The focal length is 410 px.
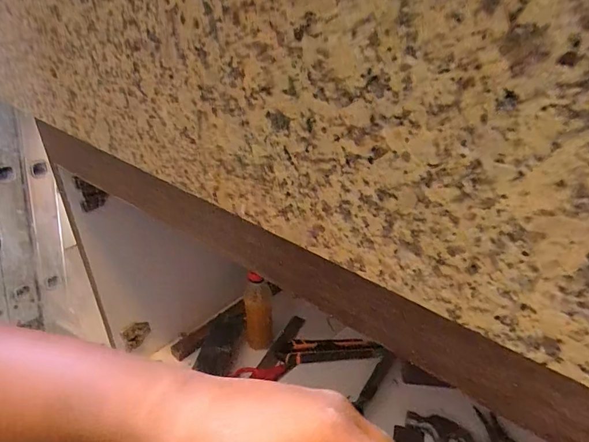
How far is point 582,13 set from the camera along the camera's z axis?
109mm

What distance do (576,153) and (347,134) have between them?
0.082 meters

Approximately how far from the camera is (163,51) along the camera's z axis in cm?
23.7

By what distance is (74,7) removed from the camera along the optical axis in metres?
0.282

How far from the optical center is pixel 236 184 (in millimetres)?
240

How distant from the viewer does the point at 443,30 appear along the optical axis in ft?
0.439

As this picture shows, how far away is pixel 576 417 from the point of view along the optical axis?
0.634 feet

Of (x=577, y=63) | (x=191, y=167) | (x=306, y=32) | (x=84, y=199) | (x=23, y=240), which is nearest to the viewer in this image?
(x=577, y=63)

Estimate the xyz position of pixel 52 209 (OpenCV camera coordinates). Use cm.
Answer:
(-53.7, -2.5, 91.2)

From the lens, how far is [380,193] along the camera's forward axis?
0.175 meters

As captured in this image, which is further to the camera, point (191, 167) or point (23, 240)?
point (23, 240)

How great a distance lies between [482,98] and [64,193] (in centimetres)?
55.0

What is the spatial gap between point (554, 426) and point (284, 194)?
17.7 centimetres

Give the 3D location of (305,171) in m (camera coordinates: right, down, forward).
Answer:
(0.005, -0.024, 0.199)

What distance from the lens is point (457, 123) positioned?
0.466 ft

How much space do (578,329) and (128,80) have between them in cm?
28.1

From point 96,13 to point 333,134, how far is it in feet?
0.638

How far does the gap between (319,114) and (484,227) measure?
82mm

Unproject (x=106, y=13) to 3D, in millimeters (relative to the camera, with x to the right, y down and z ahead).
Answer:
(-119, -131, 260)

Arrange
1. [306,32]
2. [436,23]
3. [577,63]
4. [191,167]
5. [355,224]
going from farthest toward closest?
[191,167]
[355,224]
[306,32]
[436,23]
[577,63]

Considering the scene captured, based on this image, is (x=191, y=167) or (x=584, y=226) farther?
(x=191, y=167)

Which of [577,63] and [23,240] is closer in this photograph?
[577,63]

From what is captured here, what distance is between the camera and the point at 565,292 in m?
0.141
